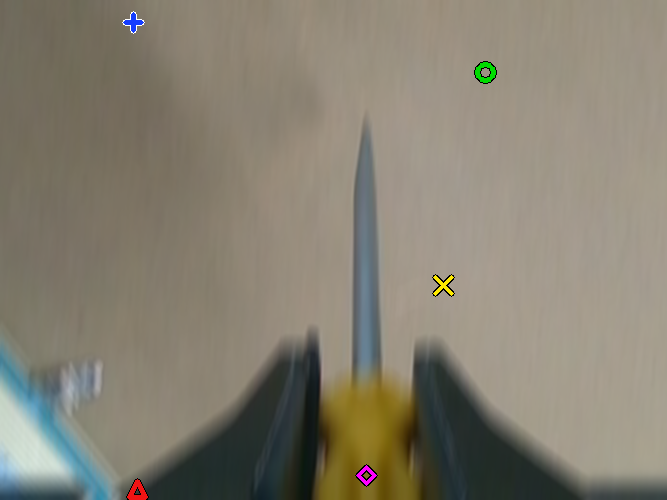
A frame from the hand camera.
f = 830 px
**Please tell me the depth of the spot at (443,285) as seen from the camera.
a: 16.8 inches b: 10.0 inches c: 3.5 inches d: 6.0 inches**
b

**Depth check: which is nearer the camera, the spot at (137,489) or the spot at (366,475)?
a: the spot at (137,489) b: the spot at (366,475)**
a

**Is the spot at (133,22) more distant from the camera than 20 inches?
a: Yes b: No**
b

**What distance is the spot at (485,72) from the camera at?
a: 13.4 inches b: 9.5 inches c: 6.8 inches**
b

